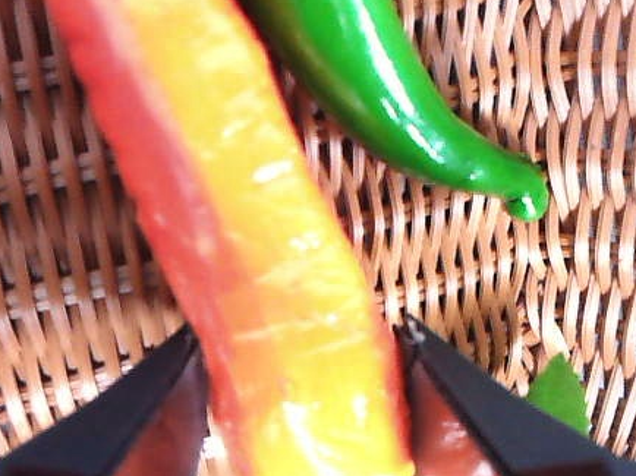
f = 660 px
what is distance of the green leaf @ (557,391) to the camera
16.3 cm.
